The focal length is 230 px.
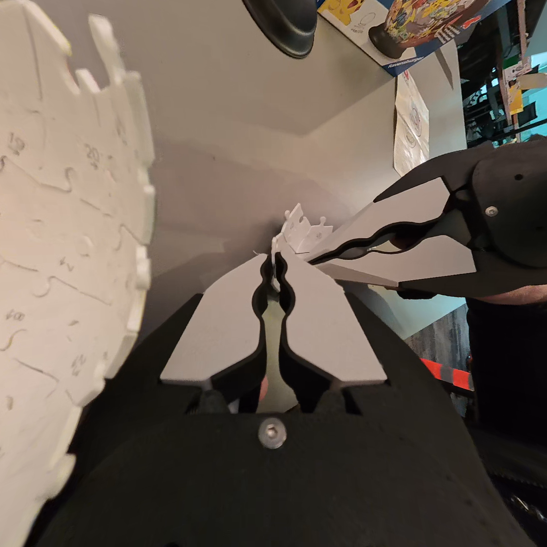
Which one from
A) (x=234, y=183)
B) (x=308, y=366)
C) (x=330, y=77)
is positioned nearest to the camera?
(x=308, y=366)

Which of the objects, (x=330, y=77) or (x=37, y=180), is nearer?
(x=37, y=180)

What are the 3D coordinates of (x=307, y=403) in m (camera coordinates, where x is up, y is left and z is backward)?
(-0.098, -0.025, -0.173)

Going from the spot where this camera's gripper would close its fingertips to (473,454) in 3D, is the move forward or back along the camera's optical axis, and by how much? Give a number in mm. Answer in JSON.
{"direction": "back", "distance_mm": 94}

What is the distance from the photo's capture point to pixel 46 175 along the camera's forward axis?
6.2 centimetres

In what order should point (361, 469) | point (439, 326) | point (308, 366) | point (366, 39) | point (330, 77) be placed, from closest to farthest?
point (361, 469), point (308, 366), point (330, 77), point (366, 39), point (439, 326)

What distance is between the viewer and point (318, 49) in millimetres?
215

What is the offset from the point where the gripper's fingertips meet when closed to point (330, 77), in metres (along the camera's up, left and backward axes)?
(0.183, -0.056, -0.084)

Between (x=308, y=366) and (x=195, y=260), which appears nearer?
(x=308, y=366)

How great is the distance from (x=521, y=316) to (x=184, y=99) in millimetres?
319

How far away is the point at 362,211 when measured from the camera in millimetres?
157

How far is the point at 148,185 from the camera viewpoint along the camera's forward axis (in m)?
0.06

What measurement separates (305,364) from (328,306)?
0.03 metres

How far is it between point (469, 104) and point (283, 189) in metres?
4.58

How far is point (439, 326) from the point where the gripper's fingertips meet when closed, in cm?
331.8

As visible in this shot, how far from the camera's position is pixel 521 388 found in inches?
9.57

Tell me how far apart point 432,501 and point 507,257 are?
14.0 centimetres

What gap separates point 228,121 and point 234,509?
0.17 meters

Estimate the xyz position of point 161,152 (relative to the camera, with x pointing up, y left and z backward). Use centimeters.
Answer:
(6.1, 5.7, -11.7)

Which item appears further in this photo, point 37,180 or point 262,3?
point 262,3

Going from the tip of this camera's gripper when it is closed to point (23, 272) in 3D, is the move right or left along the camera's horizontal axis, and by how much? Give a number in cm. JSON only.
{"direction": "left", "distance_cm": 6.8}

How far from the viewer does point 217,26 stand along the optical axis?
14.4 centimetres

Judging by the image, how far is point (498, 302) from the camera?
18.3cm

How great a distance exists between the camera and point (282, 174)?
0.17m

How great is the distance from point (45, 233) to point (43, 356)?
3.4 centimetres

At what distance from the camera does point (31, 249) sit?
2.50 inches

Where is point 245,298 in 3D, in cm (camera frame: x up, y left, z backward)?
(-1.0, 1.1, -9.2)
